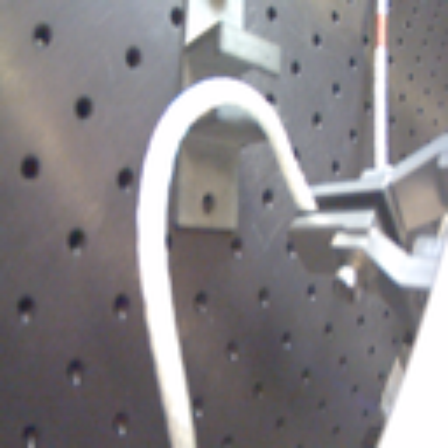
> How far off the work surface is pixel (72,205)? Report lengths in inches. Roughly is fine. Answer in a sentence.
It's 0 in up.
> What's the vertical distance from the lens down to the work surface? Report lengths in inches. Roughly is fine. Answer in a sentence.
It's 5 in up.
